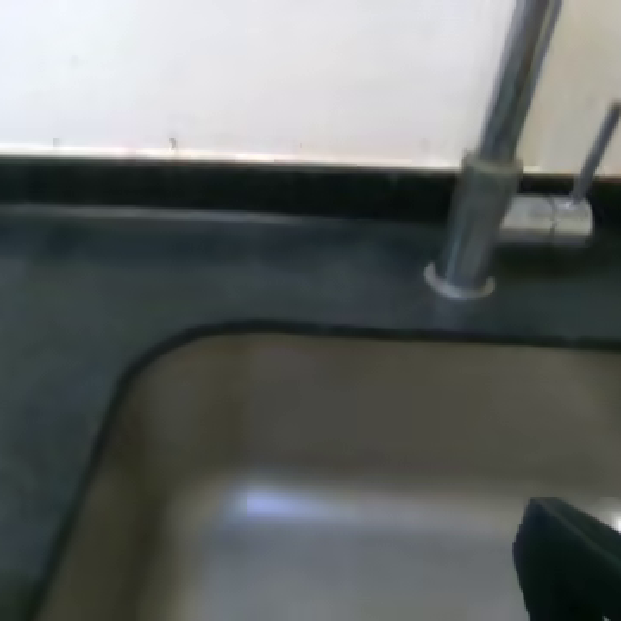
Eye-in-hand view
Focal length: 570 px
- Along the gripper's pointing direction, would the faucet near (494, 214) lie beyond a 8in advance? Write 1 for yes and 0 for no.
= 1
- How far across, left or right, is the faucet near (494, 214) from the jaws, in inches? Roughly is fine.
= 6 right
